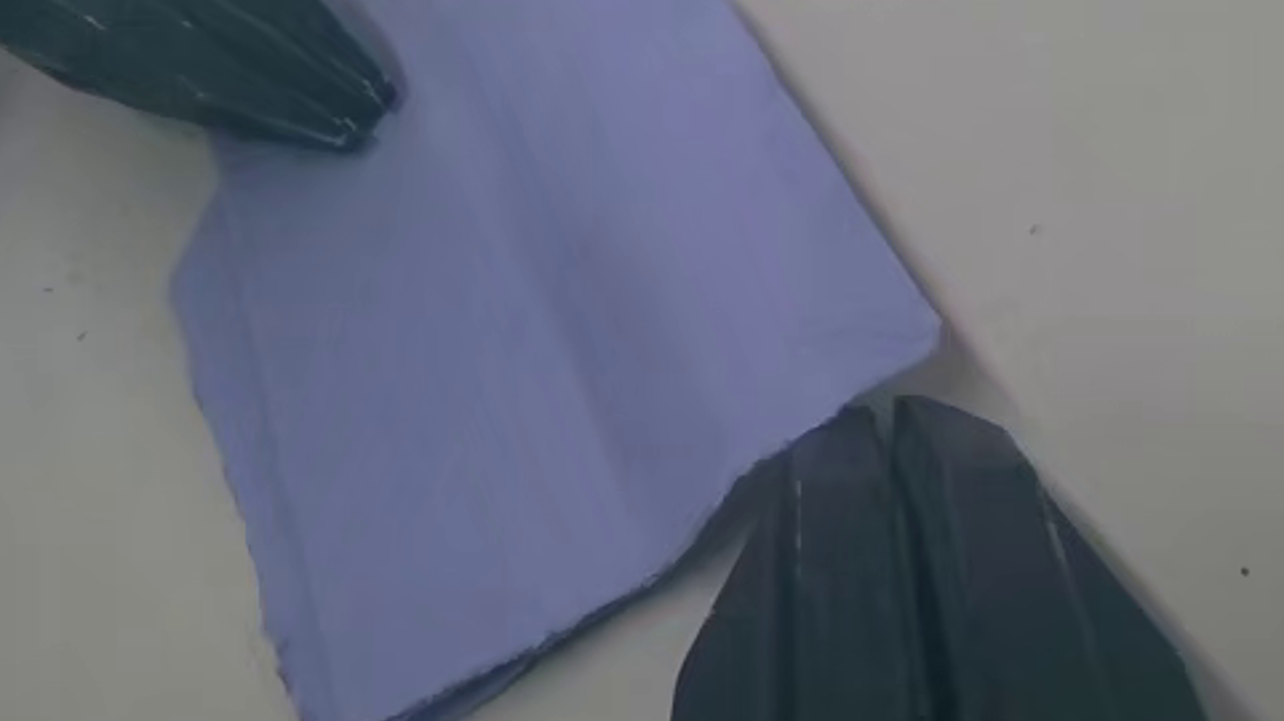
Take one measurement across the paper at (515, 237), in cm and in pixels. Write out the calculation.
Physical size ≈ 7.7 cm
Edge pixels: (223, 446), (764, 61)
Size in pixels = √((764 − 223)² + (446 − 61)²) = 664 px
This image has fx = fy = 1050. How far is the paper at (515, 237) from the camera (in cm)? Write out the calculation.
Distance from the camera = focal length × physical size ÷ size in pixels = 1050 × 7.7 ÷ 664 = 12.2 cm
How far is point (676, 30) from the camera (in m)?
0.129
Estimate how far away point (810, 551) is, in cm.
7.2
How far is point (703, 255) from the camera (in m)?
0.111
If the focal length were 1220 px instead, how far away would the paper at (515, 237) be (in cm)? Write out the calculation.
Distance from the camera = focal length × physical size ÷ size in pixels = 1220 × 7.7 ÷ 664 = 14.1 cm
